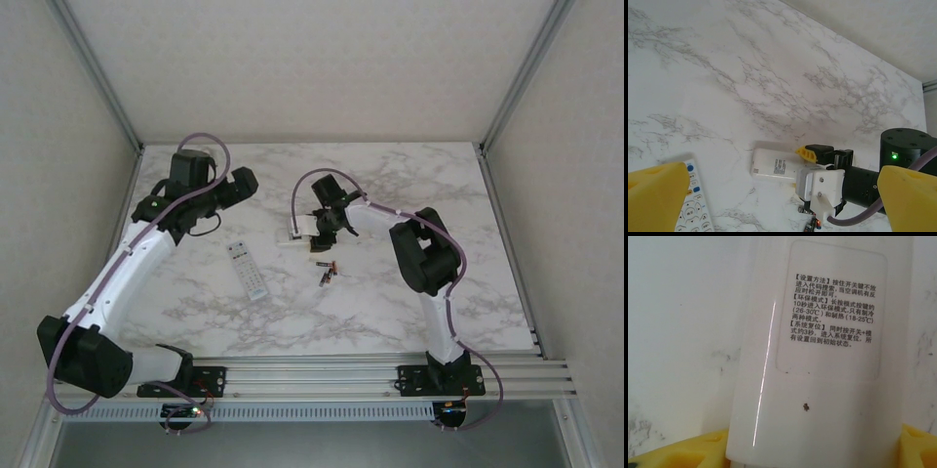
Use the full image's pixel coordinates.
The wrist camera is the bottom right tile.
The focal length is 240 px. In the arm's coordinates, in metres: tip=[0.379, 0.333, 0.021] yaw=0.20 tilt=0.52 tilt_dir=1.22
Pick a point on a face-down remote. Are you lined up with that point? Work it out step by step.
Face-down remote: at (820, 318)
Where the gripper would land: (808, 437)
Gap right in the picture ≈ -0.002 m
Gap up in the picture ≈ 0.044 m
Picture right, in the arm's axes = (cos(yaw), sin(yaw)) = (cos(0.20), sin(0.20)) = (0.980, 0.199)
Picture up, in the arm's axes = (-sin(yaw), cos(yaw)) = (-0.199, 0.980)
Move = gap right * picture right + gap up * picture up = -0.002 * (0.980, 0.199) + 0.044 * (-0.199, 0.980) = (-0.011, 0.043) m
Target = tip + move = (0.379, 0.333) + (-0.011, 0.043) = (0.368, 0.376) m
Distance to move = sqrt((-0.011)^2 + 0.043^2) = 0.044 m
Lined up (within 0.02 m)? 0.044 >= 0.02, so no
